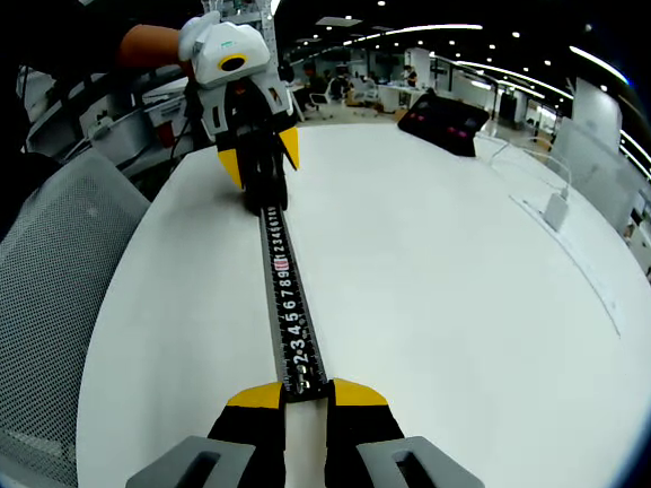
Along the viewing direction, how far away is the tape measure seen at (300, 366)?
12.4 cm

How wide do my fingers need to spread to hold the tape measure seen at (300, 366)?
2.5 cm

